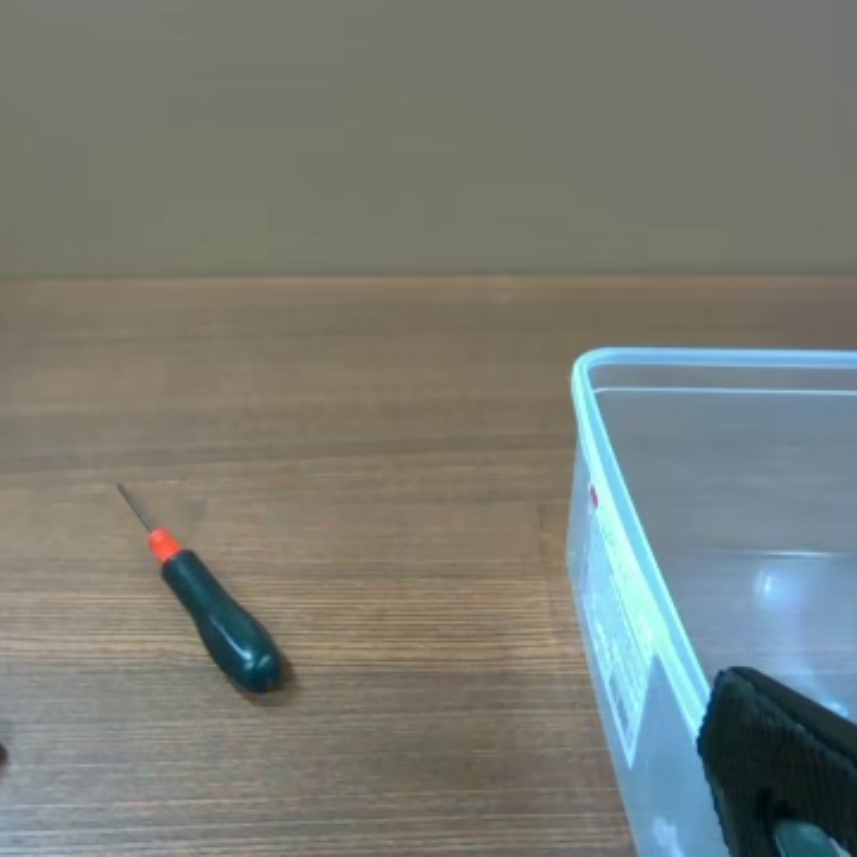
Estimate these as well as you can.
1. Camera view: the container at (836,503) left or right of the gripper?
right
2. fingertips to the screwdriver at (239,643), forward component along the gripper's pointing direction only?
15.6 centimeters
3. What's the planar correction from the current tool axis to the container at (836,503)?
right: 21.1 centimeters, then down: 10.0 centimeters
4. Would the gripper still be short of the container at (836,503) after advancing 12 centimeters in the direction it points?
yes
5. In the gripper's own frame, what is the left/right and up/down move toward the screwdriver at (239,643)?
left: 3.9 centimeters, then down: 12.9 centimeters
